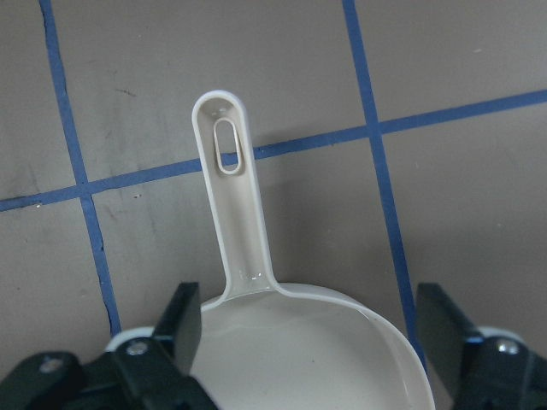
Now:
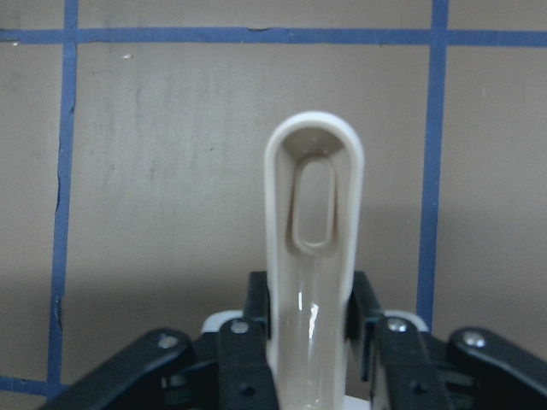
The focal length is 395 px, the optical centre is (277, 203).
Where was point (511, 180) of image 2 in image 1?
[452, 225]
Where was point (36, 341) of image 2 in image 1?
out of view
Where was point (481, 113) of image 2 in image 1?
[418, 180]
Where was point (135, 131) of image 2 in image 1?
[159, 254]
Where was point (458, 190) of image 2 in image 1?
[416, 241]
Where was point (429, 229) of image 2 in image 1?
[402, 275]
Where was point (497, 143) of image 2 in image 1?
[435, 200]
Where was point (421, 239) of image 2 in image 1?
[399, 284]
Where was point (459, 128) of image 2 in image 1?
[405, 195]
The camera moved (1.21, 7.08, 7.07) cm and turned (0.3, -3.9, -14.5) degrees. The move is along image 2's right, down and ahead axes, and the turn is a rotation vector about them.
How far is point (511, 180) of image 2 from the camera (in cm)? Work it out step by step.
Same point in image 1: (452, 225)
Lens distortion: small
With the camera's turn undone = (452, 225) rotated by (-0.3, 3.9, 14.5) degrees = (473, 276)
Parallax in y = 276 - 180 = 96 px
Pixels from centre = 276 - 203 = 73 px
Depth = (focal length × move down - pixels from centre × move ahead) / parallax = (395 × 7.08 - 73 × 7.07) / 96 = (2796.6 - 516.11) / 96 = 2280.49 / 96 = 23.8 cm
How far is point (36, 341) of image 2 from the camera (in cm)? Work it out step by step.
Same point in image 1: out of view, so can't triangulate
Depth by eye ≈ 26.8 cm
